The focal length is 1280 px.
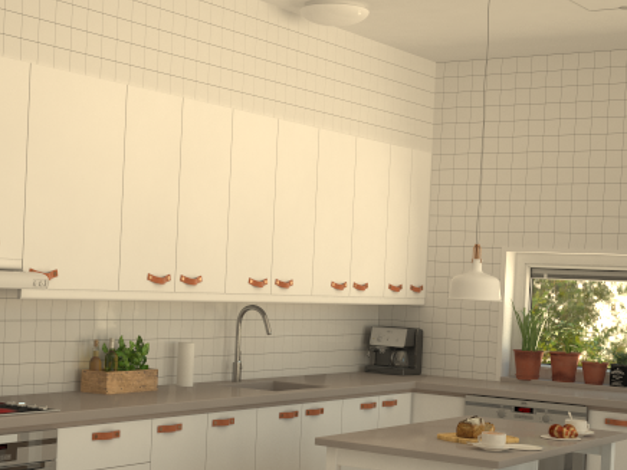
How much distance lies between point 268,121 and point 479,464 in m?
2.49

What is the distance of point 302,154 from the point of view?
6.87 m

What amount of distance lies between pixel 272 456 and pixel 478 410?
150 cm

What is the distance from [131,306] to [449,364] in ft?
8.35

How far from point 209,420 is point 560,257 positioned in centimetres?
288

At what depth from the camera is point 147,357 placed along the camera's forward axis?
6307 millimetres

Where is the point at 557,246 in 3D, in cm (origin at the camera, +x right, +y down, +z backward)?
(144, 7, -768)

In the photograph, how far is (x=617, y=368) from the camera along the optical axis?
7450mm

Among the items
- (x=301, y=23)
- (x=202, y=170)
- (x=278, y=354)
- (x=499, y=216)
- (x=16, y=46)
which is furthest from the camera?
(x=499, y=216)

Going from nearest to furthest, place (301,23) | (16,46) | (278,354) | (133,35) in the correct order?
(16,46) → (133,35) → (301,23) → (278,354)

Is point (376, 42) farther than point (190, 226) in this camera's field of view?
Yes

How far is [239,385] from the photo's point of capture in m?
6.75

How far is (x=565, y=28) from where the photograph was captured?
698 cm

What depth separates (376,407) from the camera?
7.14m

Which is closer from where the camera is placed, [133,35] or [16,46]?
[16,46]

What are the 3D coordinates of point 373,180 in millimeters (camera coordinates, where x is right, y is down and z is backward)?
(344, -316, -7513)

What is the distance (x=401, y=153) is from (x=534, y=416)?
1.80 meters

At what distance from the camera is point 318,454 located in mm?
6635

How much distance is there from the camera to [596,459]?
690cm

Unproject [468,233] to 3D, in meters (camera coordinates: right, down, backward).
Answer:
(0.95, 0.00, -7.98)

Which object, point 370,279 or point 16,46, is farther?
point 370,279

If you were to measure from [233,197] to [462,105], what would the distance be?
225cm

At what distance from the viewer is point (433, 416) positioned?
24.3 feet
